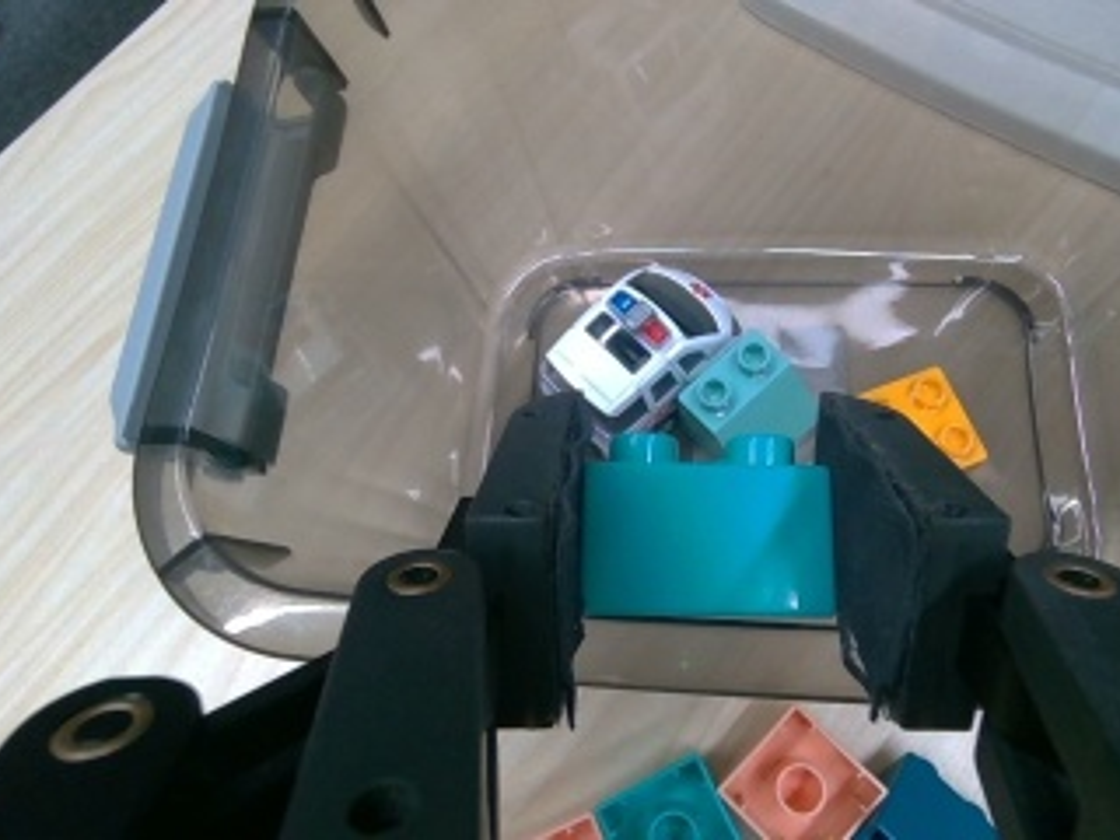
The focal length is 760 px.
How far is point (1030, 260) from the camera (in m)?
0.26
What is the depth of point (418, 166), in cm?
21.3
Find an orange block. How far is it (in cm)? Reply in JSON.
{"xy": [918, 393], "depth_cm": 22.6}
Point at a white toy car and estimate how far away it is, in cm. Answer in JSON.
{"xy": [635, 348], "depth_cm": 22.2}
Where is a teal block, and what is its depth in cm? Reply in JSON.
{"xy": [747, 397], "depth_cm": 22.2}
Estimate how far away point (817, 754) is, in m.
0.20
